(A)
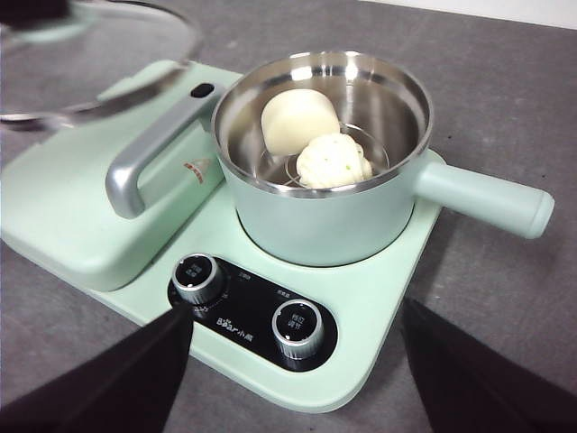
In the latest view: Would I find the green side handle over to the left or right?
Right.

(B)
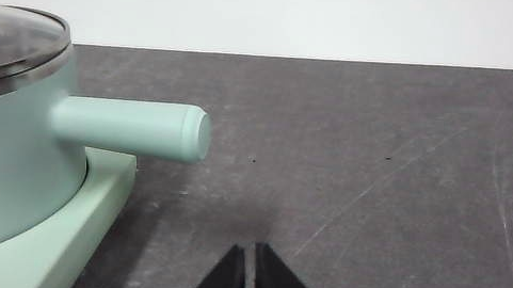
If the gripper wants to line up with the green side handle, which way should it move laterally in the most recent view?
Left.

